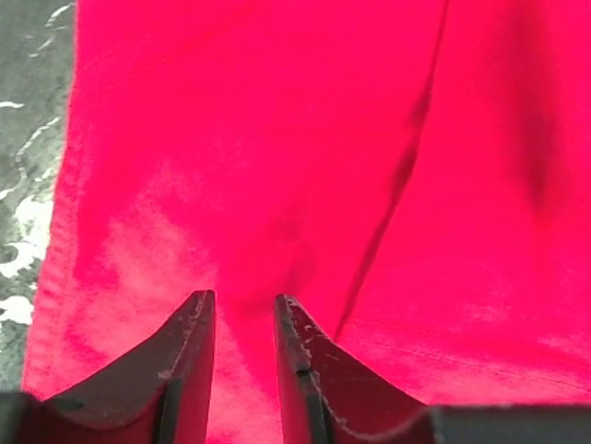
> Give me the depth of the point at [186, 138]. Use millimeters.
145
> From the viewpoint of this shot, is the point at [87, 369] under 290 millimetres away?
Yes
> Along the viewing direction, how far away is the point at [284, 56], in millimeters?
137
> From the point at [483, 244], how far is the point at [576, 243], in millimeters?
22
> distance from camera to the point at [483, 244], in millimeters?
150
> What's the distance from my viewpoint to the point at [576, 243], in millimeters?
146
> Find the depth of the point at [481, 158]. Use millimeters.
144
